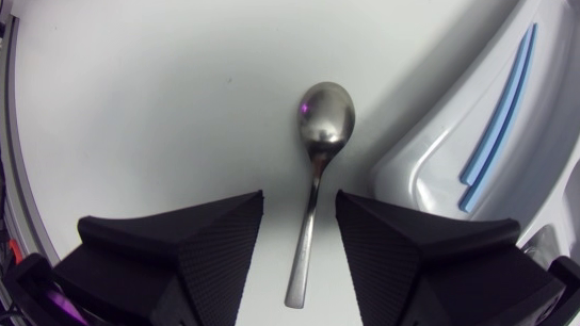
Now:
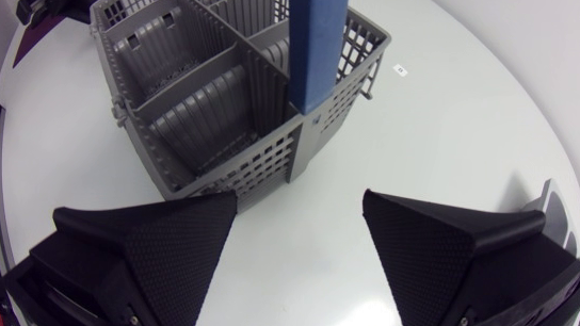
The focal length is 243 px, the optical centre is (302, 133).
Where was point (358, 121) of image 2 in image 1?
out of view
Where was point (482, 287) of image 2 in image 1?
on the gripper
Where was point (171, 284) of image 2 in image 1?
on the gripper
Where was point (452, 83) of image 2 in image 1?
out of view
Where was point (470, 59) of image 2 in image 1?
out of view
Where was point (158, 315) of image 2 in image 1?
on the gripper
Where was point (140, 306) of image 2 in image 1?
on the gripper
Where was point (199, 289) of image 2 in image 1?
on the gripper
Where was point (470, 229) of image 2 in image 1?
on the gripper
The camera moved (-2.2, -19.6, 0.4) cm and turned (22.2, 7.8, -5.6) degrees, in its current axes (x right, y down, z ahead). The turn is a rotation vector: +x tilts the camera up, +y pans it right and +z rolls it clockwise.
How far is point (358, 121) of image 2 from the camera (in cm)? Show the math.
Match in image 1: out of view, so can't triangulate
Estimated depth ≈ 24.4 cm
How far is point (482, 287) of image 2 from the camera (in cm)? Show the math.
Match in image 1: it moves with the camera, so can't triangulate
Estimated depth ≈ 3.4 cm
